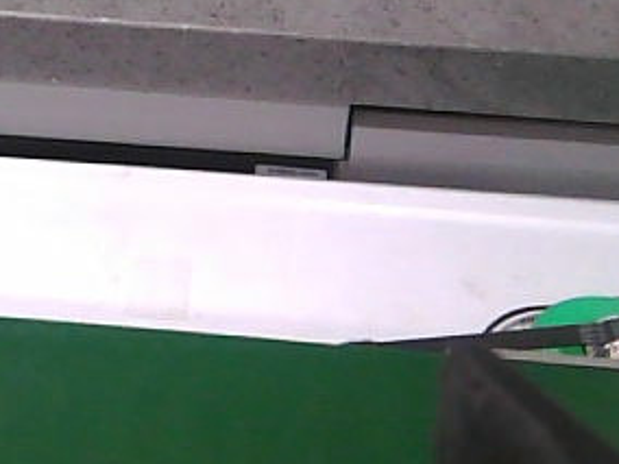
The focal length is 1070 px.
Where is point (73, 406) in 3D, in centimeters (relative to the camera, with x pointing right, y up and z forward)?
(-8.3, -6.1, 37.6)

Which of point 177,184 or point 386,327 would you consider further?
point 177,184

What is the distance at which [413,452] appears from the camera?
0.377 meters

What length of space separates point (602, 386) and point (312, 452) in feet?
0.355

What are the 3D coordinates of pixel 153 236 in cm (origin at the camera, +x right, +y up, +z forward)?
(-7.9, -0.3, 54.1)

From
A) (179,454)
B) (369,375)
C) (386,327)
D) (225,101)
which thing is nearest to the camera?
(179,454)

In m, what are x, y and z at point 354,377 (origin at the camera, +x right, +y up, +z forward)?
(0.015, -0.052, 0.396)

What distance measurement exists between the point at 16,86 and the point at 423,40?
211 mm

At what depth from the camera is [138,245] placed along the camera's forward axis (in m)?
0.535

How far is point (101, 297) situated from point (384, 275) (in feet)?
0.451

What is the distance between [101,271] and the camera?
52.0 cm

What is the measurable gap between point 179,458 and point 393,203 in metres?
0.243

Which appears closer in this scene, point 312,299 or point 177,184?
point 312,299

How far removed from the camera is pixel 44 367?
0.386 metres

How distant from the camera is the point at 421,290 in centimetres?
52.6

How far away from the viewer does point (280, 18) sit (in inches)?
20.54

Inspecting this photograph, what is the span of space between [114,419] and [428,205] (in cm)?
25.1

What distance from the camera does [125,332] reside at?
0.401 meters

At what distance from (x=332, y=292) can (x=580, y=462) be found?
1.408ft

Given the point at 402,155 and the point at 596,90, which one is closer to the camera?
the point at 596,90

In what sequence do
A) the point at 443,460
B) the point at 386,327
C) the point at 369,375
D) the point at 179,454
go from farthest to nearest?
the point at 386,327
the point at 369,375
the point at 179,454
the point at 443,460

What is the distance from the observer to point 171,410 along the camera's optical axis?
0.379 meters

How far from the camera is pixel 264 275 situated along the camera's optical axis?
1.725 ft
